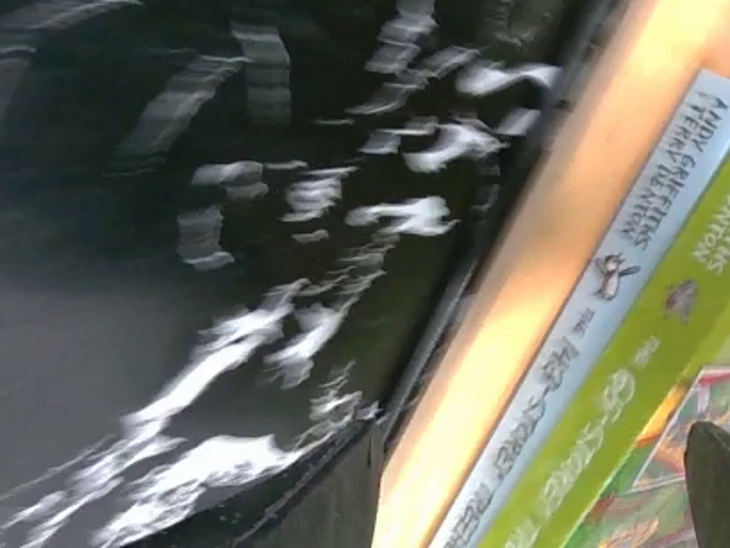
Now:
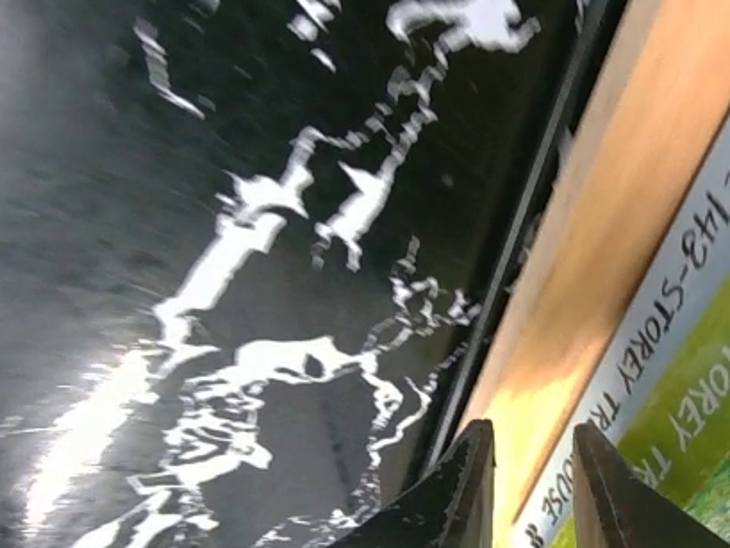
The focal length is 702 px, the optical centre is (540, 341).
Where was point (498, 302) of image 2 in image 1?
[403, 413]
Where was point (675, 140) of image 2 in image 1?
[542, 301]
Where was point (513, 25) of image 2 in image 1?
[444, 219]
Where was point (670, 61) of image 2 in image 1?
[542, 252]
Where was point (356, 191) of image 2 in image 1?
[315, 322]
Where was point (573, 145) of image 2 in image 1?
[473, 302]
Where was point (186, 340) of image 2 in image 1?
[161, 432]
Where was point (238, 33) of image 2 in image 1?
[271, 214]
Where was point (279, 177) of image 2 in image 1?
[268, 311]
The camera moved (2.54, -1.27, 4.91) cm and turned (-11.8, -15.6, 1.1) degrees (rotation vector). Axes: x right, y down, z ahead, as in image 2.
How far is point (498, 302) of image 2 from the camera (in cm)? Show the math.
Match in image 1: (403, 413)
Lens distortion: small
Corrected for the turn = (403, 413) rotated by (11.8, 15.6, -1.1) degrees = (597, 268)
Disparity in x = 597 − 498 = 99 px
Pixels from centre = 597 − 540 = 57 px
Depth = (focal length × move right − pixels from centre × move ahead) ÷ disparity = (702 × 2.54 − 57 × 4.91) ÷ 99 = (1783.08 − 279.87) ÷ 99 = 1503.21 ÷ 99 = 15.2 cm
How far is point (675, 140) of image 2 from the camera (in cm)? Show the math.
Match in image 1: (542, 301)
Lens distortion: small
Corrected for the turn = (542, 301) rotated by (11.8, 15.6, -1.1) degrees = (740, 145)
Disparity in x = 740 − 675 = 65 px
Pixels from centre = 740 − 540 = 200 px
Depth = (focal length × move right − pixels from centre × move ahead) ÷ disparity = (702 × 2.54 − 200 × 4.91) ÷ 65 = (1783.08 − 982) ÷ 65 = 801.08 ÷ 65 = 12.3 cm
